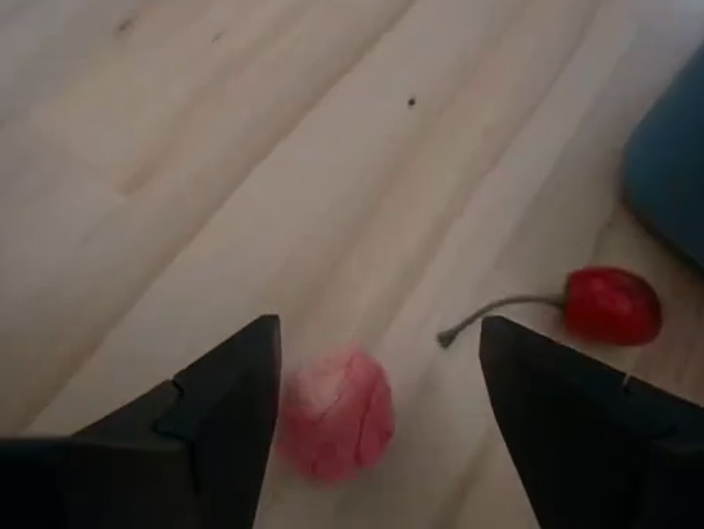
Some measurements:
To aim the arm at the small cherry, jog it 0.06 m to the right and 0.00 m up.
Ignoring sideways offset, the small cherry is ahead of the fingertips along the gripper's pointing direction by 0.02 m.
